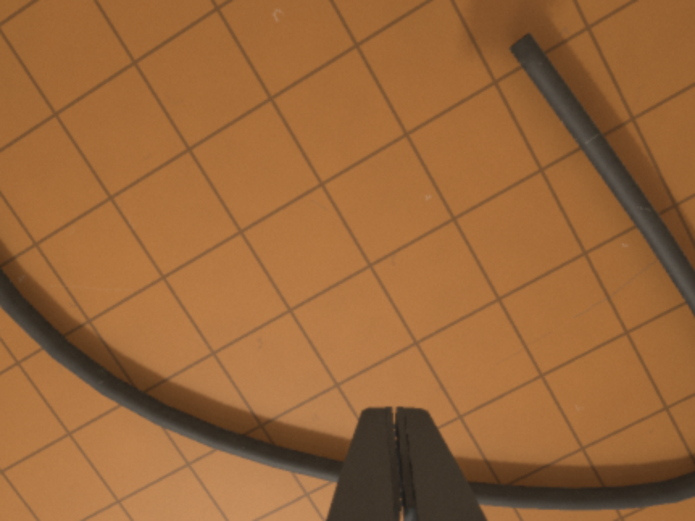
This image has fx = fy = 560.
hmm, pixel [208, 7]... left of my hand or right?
I'm going with left.
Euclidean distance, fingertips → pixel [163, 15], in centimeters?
Something like 12 cm.
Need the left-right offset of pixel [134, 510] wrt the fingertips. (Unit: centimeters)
Something like 8 cm left.
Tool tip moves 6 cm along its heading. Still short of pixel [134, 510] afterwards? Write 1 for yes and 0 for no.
0
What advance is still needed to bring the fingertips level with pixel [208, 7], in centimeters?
Something like 8 cm.
